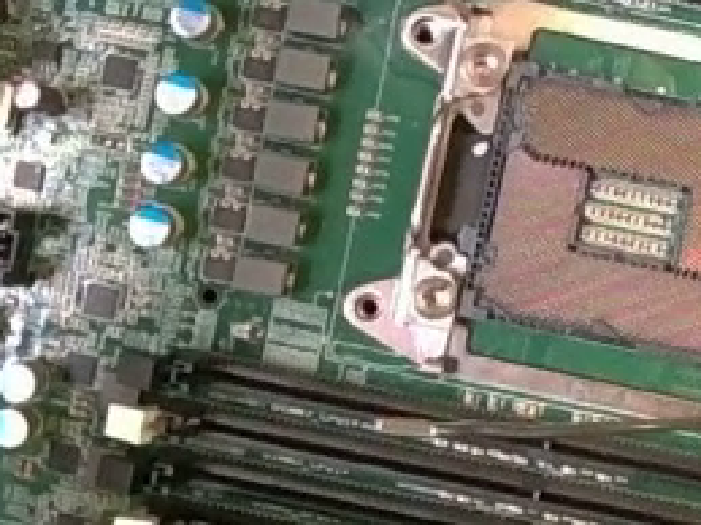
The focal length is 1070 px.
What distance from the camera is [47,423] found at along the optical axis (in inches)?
8.83

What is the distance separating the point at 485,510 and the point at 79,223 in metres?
0.101

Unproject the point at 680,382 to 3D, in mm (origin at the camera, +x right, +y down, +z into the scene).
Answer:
(66, 24, 209)

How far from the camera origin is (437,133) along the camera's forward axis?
0.206 metres

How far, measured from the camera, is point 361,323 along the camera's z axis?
21.5cm

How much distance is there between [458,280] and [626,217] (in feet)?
0.117

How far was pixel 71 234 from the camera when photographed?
0.222 metres

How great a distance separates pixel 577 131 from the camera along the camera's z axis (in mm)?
209

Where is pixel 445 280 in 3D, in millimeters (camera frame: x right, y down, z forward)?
(19, 4, 207)

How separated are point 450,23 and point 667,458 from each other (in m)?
0.097

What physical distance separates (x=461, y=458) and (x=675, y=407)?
0.145 ft

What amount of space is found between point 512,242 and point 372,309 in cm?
3.2

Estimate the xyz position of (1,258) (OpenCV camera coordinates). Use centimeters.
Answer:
(-6.8, -0.1, 21.5)

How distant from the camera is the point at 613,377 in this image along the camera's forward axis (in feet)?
0.689

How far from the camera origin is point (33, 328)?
224 mm

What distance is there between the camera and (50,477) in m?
0.225

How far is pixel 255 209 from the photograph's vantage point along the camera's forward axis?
0.212 metres

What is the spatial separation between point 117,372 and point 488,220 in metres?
0.077
